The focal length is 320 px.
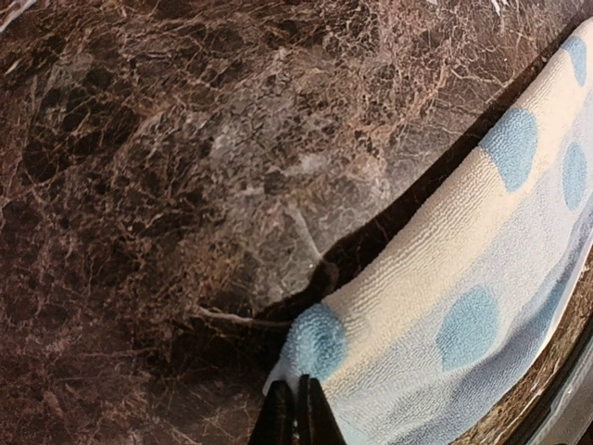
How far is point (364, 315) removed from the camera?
10.0cm

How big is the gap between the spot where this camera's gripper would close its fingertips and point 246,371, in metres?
0.021

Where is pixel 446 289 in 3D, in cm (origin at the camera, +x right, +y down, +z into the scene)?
(6.5, 2.7, 11.8)

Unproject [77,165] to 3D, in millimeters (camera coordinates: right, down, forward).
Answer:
(-62, -17, 78)

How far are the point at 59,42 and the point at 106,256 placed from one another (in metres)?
0.069

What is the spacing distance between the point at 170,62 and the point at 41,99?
1.67 inches

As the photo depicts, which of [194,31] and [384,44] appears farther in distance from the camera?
[384,44]

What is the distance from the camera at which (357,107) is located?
0.103 m

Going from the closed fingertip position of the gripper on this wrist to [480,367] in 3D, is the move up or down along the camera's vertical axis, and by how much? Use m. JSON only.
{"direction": "down", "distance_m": 0.023}

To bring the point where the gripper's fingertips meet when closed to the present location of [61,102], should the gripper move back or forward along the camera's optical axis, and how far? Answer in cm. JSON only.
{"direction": "back", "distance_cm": 1.9}

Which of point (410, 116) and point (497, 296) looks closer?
point (410, 116)

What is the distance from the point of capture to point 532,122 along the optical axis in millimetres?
120

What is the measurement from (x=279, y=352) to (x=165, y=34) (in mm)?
112

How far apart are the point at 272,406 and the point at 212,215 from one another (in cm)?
5.7

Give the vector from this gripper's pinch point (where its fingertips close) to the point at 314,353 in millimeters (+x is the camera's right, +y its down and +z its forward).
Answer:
(6, -13, 2)

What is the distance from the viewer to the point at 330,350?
0.316 feet

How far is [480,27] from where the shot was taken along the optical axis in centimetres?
11.8

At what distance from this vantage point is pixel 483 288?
0.422 ft

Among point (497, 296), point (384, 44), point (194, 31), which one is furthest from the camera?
point (497, 296)

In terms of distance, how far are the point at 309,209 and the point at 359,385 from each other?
6.9 centimetres

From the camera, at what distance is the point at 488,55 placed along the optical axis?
4.76 inches

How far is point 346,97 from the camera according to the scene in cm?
10.1

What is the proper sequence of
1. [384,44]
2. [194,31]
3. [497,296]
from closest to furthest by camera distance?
1. [194,31]
2. [384,44]
3. [497,296]

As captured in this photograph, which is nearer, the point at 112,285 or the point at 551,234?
the point at 112,285

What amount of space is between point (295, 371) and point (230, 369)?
0.026 meters

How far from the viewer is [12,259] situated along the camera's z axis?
74 mm

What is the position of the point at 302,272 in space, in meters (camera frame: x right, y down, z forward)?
(0.005, 0.016, 0.105)
